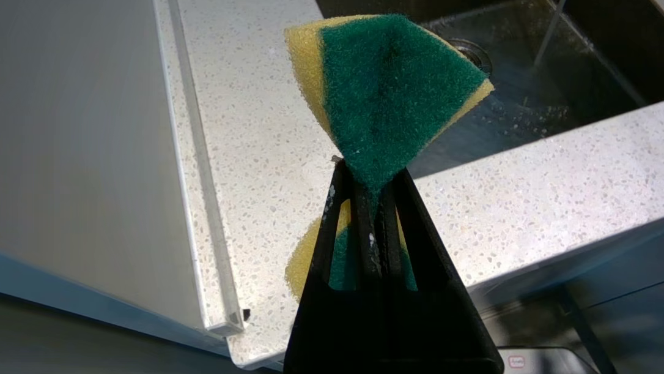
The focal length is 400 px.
Query: What's the distance to the spot at pixel 515,172 from the camera position? Tell me briefly.
Result: It's about 33.6 cm away.
Query: Which is nearer to the camera, would you say: the spot at pixel 636,2 or the spot at pixel 660,135? Tell me briefly.
Result: the spot at pixel 660,135
Query: I'd like to know how much farther the spot at pixel 573,14 is than the spot at pixel 276,174 from where the camera is. Tell me briefly.
Result: Depth difference is 37.6 cm.
Query: Need depth of the spot at pixel 617,215 from the camera. Tell me briefly.
Result: Close to 31.4 cm.
Query: What distance separates the spot at pixel 617,215 from the spot at pixel 276,174? Tell me briefly.
Result: approx 28.4 cm
